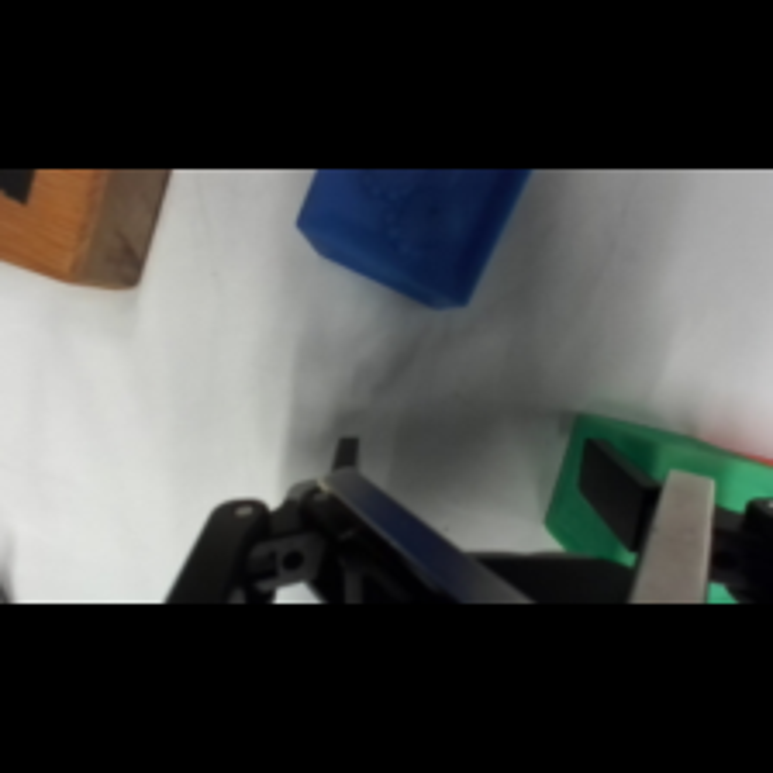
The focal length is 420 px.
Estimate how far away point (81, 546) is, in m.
0.180
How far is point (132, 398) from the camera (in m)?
0.172
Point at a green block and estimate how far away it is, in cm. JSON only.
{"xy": [574, 522], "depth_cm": 15.6}
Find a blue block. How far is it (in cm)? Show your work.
Location: (429, 236)
Edges: (308, 238), (498, 238)
Span in the image = 498 - 308 = 190 px
Real span ≈ 5.5 cm
Depth = focal length · real span / span in the image = 420 · 5.5 / 190 = 12.2 cm
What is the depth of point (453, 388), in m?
0.176
